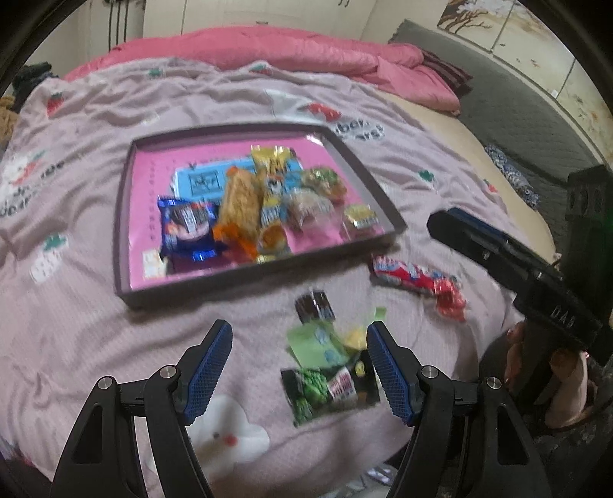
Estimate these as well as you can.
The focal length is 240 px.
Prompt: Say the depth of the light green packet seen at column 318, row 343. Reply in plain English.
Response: Maybe 18.2 centimeters.

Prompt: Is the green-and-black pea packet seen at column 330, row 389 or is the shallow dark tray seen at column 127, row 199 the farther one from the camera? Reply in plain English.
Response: I think the shallow dark tray.

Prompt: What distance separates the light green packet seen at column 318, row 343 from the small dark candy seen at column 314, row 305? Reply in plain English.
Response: About 3.3 centimeters apart.

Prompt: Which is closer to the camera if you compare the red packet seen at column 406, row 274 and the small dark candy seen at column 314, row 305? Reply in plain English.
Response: I'd say the small dark candy.

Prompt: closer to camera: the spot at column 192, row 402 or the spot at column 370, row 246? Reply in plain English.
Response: The spot at column 192, row 402, by the look of it.

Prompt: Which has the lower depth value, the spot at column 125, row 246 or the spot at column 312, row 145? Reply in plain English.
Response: Should be the spot at column 125, row 246.

